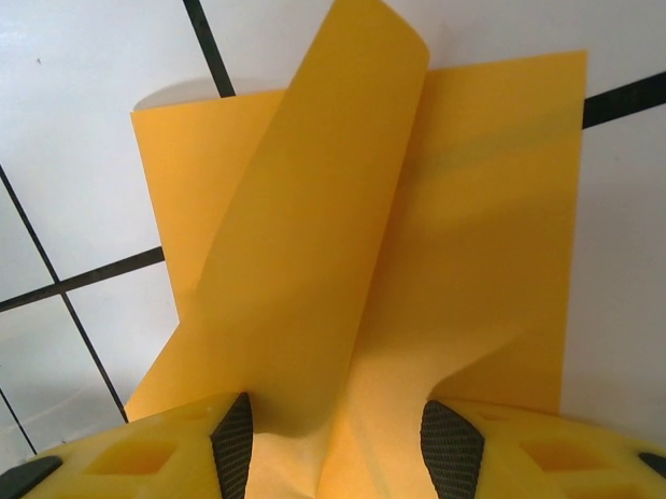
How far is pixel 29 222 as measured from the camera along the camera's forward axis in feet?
0.457

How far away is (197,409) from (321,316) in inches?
1.17

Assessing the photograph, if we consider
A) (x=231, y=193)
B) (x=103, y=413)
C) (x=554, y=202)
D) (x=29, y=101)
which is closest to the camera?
(x=554, y=202)

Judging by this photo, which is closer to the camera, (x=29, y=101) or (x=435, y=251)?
(x=435, y=251)

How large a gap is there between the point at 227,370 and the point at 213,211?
3.8cm

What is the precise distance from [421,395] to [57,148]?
11.6cm

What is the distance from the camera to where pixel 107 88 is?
0.102m

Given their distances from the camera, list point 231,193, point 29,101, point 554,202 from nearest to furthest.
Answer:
point 554,202
point 231,193
point 29,101

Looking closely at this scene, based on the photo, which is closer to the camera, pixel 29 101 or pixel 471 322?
pixel 471 322

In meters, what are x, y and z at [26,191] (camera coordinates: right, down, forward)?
(-0.097, -0.018, 0.134)

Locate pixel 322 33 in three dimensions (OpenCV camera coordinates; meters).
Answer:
(-0.002, -0.037, 0.073)

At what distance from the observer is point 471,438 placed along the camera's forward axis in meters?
0.072

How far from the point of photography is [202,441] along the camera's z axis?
67 mm

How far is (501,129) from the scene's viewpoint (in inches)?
2.56

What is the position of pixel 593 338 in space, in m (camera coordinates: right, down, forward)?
(0.043, 0.015, 0.069)

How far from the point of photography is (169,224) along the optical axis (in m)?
0.107

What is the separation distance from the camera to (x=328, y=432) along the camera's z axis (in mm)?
101

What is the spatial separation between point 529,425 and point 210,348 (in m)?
0.070

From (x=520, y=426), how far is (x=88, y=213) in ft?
0.397

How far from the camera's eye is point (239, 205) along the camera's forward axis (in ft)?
0.293

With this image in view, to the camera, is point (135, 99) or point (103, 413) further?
point (103, 413)

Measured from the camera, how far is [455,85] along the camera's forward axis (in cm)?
6.6
